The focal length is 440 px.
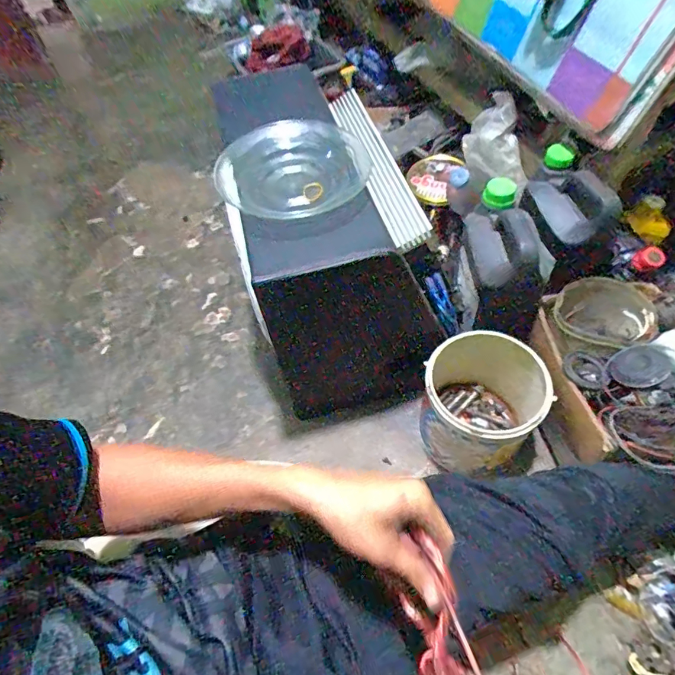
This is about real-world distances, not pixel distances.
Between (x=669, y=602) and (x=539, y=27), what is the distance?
2.886ft

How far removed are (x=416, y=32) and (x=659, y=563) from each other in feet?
3.80

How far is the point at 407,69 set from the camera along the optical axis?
3.585ft

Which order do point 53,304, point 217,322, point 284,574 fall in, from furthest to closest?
point 53,304
point 217,322
point 284,574

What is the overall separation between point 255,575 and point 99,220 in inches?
48.38

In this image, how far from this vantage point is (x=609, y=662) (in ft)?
1.98

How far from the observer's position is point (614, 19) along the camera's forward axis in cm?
60.7

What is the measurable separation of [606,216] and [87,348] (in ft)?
3.65

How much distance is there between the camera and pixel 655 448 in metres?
0.57

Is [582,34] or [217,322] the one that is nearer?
[582,34]

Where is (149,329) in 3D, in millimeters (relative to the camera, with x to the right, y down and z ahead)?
(-438, -19, 1024)

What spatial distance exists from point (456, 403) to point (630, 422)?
0.933ft

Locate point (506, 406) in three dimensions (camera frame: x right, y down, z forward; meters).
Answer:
(0.311, 0.128, 0.811)

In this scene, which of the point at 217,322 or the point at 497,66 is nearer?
the point at 497,66

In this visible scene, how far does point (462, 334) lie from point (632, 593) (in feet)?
1.47

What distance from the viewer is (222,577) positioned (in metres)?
0.40

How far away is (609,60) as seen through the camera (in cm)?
62.2

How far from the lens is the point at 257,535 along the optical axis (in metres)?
0.43

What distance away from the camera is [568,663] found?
61.0 centimetres

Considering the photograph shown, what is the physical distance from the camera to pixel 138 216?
1294mm

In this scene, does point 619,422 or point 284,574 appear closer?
point 284,574

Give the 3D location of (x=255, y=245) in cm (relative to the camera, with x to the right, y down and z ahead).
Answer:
(-10.5, -11.8, 56.2)

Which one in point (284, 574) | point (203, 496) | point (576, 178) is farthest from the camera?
point (576, 178)
